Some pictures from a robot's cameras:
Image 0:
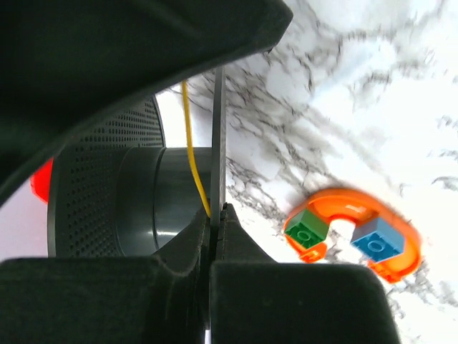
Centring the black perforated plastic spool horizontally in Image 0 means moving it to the right.
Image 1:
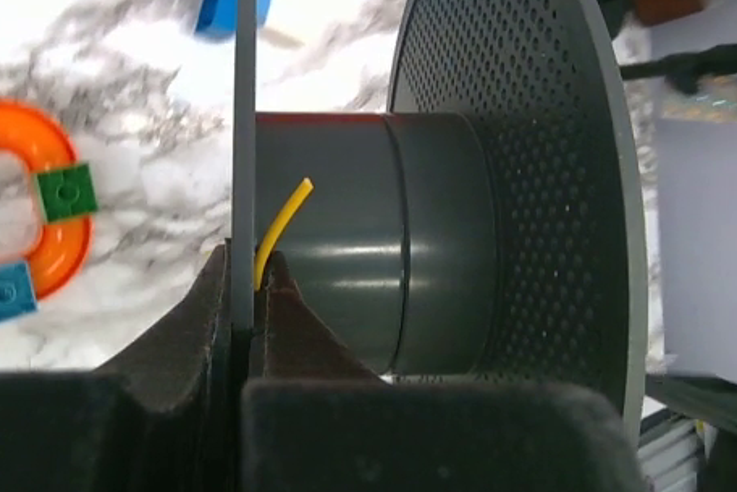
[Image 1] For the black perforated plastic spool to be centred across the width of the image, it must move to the left.
